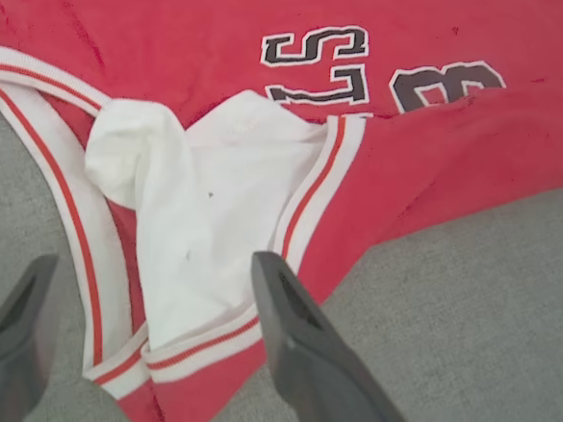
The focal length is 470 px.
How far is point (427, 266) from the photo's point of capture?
0.26m

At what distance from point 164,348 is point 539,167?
220 millimetres

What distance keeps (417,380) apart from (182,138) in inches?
6.18

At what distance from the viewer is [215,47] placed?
10.04 inches

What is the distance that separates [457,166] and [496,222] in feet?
0.15

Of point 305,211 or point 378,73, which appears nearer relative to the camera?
point 305,211

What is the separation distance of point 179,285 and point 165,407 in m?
0.05

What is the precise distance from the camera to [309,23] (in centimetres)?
28.5

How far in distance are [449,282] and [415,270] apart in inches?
0.76

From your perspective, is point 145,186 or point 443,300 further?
point 443,300

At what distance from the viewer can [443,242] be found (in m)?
0.27

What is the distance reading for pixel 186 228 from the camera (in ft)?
0.62

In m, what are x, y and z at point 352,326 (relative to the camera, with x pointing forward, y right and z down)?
(0.238, 0.032, 0.054)

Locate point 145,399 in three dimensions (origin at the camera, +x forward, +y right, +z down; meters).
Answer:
(0.187, -0.054, 0.076)

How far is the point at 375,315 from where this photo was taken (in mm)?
245

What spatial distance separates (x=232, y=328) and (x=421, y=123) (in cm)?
14.0

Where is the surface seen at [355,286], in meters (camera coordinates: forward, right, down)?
(0.245, 0.034, 0.036)

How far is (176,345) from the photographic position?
0.18m

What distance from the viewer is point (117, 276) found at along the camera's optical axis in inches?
8.03

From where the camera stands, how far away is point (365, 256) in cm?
25.2

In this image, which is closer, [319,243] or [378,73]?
[319,243]
